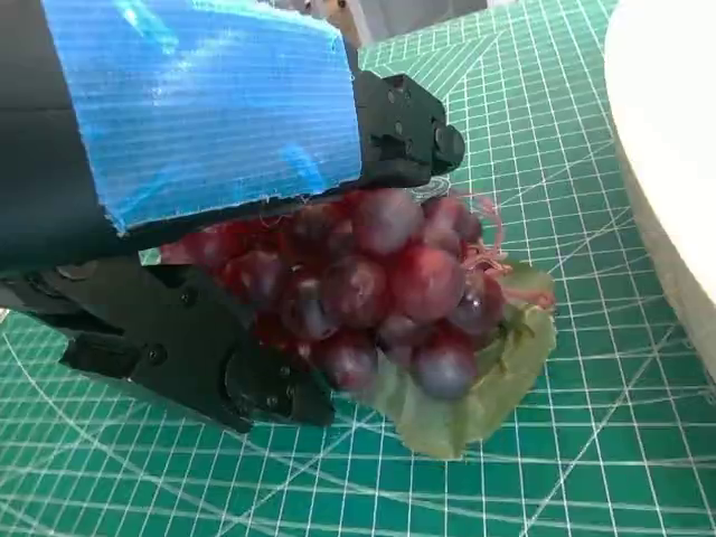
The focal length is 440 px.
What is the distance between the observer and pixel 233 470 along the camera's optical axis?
0.137 m

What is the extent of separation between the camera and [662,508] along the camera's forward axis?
0.095 m

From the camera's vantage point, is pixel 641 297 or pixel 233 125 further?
pixel 641 297

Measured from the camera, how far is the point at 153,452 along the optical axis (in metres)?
0.152

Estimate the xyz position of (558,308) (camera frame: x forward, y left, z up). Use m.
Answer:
(0.135, -0.063, -0.011)

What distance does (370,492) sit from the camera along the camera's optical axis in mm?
118

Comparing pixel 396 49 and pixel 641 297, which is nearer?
pixel 641 297

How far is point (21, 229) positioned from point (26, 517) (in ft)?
0.517

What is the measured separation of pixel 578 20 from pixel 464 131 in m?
0.117

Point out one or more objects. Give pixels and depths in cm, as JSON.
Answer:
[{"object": "grapes", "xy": [380, 290], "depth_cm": 10.8}]

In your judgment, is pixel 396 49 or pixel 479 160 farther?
pixel 396 49

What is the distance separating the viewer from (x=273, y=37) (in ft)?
0.208

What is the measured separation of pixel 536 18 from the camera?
27.8 cm

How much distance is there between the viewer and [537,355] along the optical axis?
11.9 cm

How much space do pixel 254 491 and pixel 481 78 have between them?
235 millimetres

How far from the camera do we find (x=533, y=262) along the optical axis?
5.92 inches

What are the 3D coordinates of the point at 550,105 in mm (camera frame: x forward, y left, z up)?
(208, -93, 79)

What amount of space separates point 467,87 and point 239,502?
230 mm
